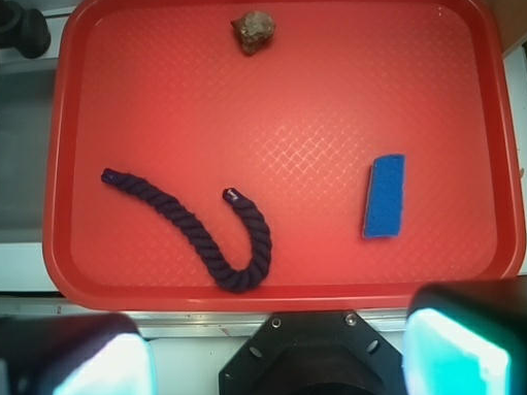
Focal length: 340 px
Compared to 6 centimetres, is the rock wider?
No
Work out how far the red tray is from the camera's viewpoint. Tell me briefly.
About 28.9 centimetres from the camera.
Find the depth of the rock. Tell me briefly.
Maybe 29.2 centimetres.
